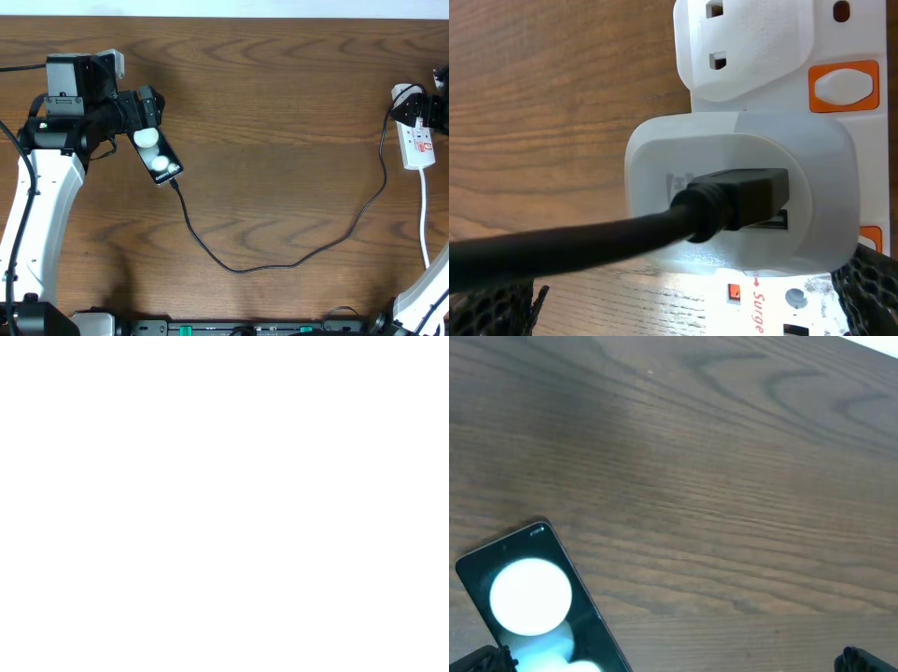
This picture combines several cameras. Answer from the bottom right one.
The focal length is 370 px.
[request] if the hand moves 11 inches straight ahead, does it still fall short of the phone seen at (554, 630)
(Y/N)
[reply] N
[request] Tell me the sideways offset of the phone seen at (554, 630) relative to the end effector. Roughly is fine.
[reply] left by 9 centimetres
